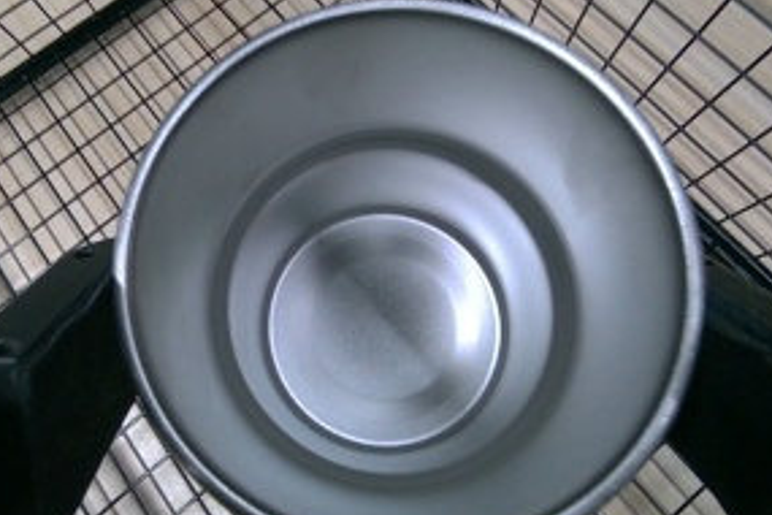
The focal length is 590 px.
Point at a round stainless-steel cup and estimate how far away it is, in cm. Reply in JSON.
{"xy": [399, 269], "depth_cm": 10.5}
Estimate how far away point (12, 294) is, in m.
0.177
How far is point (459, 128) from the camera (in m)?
0.091
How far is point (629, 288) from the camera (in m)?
0.078
